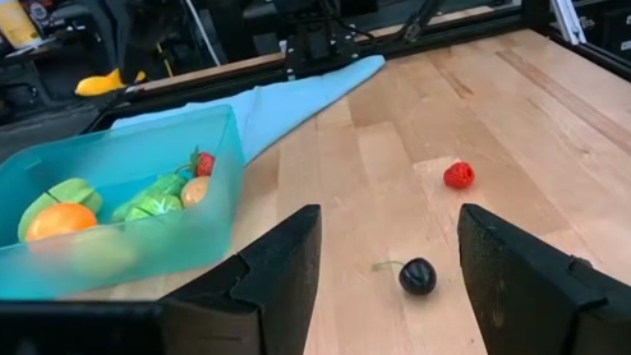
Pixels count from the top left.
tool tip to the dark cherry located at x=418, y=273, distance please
18.4cm
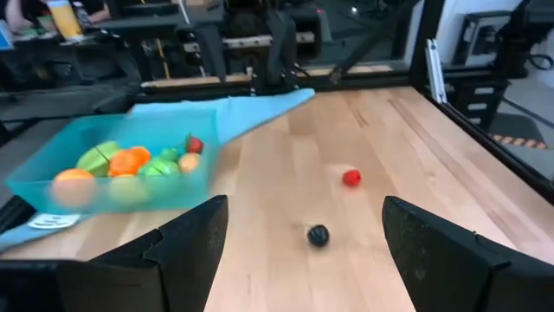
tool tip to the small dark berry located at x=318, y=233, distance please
22.1cm
